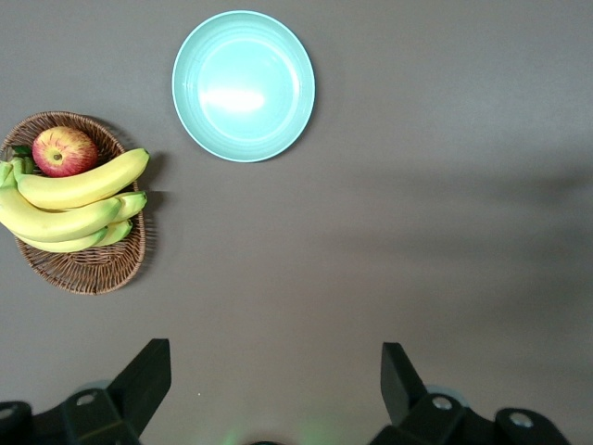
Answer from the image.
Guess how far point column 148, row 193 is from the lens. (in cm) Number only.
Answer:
55.8
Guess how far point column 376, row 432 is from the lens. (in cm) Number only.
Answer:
66.4
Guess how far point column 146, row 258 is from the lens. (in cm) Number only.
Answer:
58.5
